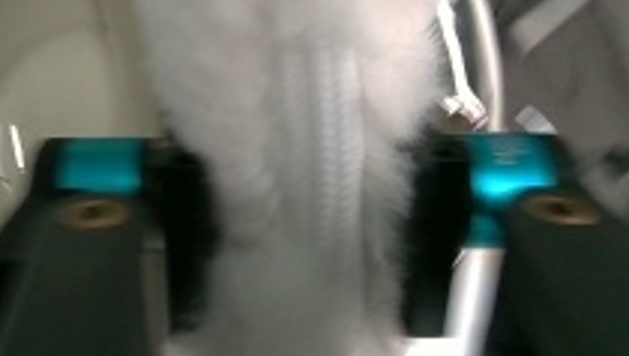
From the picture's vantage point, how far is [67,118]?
0.609 feet

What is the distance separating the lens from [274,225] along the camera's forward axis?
0.312 feet

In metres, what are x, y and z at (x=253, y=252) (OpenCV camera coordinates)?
(-0.009, 0.011, 0.096)

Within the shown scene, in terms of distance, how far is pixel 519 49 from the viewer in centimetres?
150.4

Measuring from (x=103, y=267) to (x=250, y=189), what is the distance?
33 millimetres

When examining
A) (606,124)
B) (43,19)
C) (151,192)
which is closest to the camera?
(151,192)

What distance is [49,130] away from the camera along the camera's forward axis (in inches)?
7.17

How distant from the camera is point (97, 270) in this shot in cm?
6.3

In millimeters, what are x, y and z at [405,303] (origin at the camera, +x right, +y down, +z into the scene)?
(13, 18, 99)

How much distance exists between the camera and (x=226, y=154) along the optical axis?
0.093 meters

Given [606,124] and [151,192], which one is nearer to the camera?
[151,192]

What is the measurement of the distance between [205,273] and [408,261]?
3.0cm

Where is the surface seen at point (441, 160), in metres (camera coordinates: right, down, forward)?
(0.017, -0.003, 0.093)

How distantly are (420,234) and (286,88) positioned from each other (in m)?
0.028

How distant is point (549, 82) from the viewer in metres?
1.648

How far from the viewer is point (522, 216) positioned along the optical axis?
0.078m

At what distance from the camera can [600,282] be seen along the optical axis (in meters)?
0.068

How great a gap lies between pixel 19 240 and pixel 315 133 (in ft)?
0.137

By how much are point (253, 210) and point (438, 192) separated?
2.6 cm

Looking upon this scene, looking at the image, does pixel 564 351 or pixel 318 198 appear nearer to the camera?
pixel 564 351

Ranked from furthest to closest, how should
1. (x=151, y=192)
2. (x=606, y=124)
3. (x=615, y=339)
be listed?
1. (x=606, y=124)
2. (x=151, y=192)
3. (x=615, y=339)

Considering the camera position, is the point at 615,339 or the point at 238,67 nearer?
the point at 615,339
